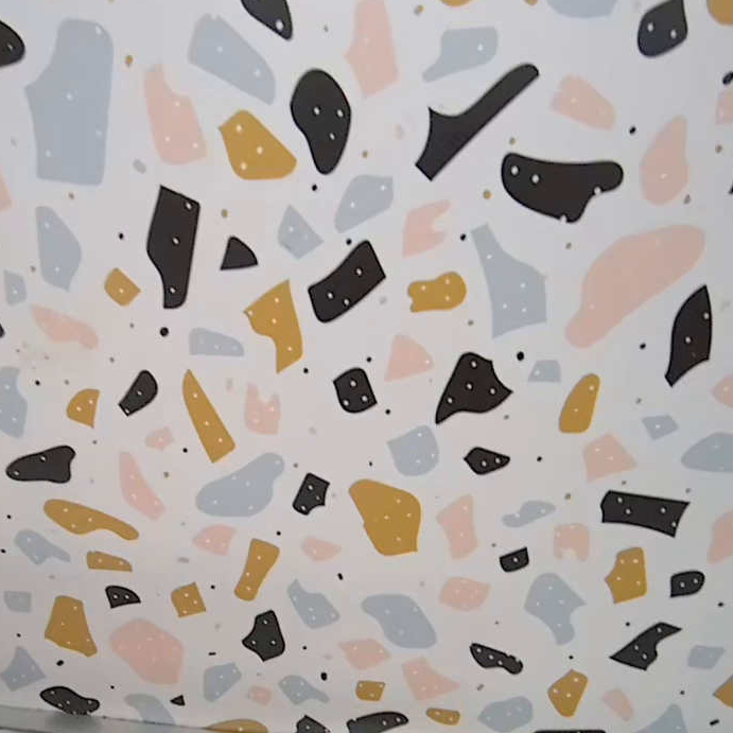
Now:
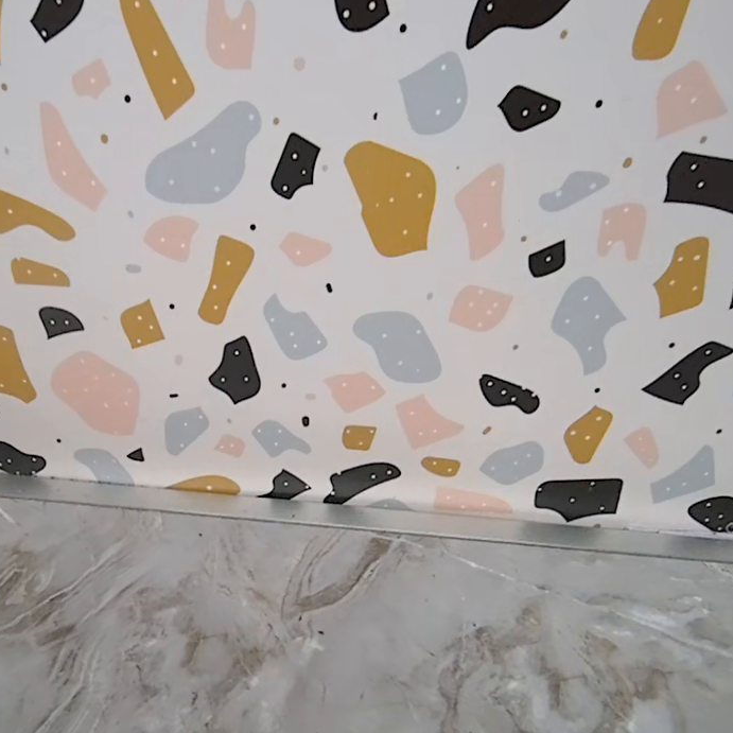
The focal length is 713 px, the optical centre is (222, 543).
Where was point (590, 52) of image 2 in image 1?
[527, 427]
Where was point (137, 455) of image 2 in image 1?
[179, 701]
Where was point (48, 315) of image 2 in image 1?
[112, 591]
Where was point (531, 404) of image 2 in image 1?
[516, 667]
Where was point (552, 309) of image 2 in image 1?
[523, 595]
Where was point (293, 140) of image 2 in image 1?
[309, 477]
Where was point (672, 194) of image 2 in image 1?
[606, 517]
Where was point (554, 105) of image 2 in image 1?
[505, 459]
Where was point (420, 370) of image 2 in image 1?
[419, 638]
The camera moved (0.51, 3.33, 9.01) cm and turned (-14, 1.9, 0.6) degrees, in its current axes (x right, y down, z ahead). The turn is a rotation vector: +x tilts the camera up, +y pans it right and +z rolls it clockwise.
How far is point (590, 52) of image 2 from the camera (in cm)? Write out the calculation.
In image 1: (527, 427)
Lens distortion: small, but non-square pixels can throw off triangulation
Estimated depth ≈ 31.2 cm
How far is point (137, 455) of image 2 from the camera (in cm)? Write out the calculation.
In image 1: (179, 701)
Lens distortion: small, but non-square pixels can throw off triangulation
Estimated depth ≈ 48.9 cm
